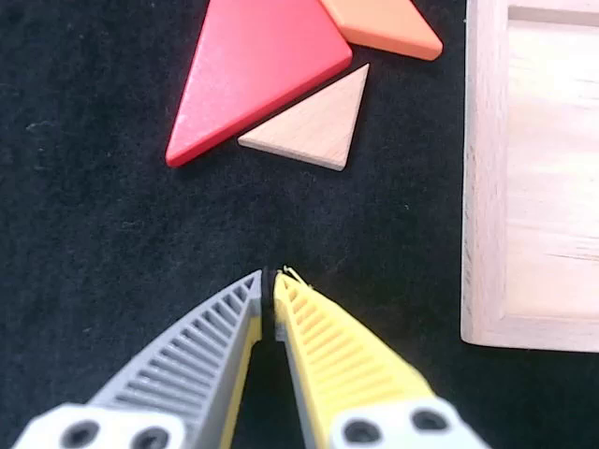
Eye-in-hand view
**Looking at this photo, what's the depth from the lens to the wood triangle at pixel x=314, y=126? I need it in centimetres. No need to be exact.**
Roughly 13 cm.

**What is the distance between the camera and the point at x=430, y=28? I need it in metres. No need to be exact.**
Looks like 0.14 m.

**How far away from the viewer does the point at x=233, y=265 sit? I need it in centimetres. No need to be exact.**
Roughly 13 cm.

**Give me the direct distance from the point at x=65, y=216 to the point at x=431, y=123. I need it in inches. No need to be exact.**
Around 5 in, point to point.

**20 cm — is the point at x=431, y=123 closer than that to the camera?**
yes

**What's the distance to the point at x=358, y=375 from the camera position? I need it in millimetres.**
Roughly 87 mm.

